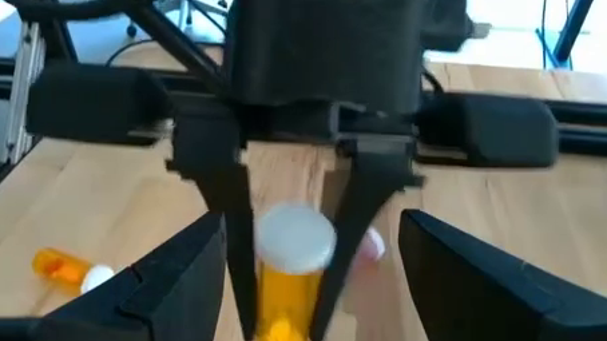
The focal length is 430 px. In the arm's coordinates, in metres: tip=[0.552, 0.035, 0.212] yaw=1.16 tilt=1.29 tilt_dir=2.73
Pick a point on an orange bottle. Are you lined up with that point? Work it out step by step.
Orange bottle: pixel (288, 282)
Going straight down, the gripper lands: below the picture
Offset right in the picture ≈ -0.007 m
Offset up in the picture ≈ 0.012 m
Picture right, in the arm's axes = (cos(yaw), sin(yaw)) = (cos(1.16), sin(1.16)) = (0.399, 0.917)
Picture up, in the arm's axes = (-sin(yaw), cos(yaw)) = (-0.917, 0.399)
Move = offset right × picture right + offset up × picture up = -0.007 × (0.399, 0.917) + 0.012 × (-0.917, 0.399) = (-0.014, -0.002) m
Target = tip + move = (0.552, 0.035) + (-0.014, -0.002) = (0.538, 0.033) m
Distance to move = √((-0.014)² + (-0.002)²) = 0.014 m
Lined up (within 0.02 m)? 0.014 < 0.02, so yes
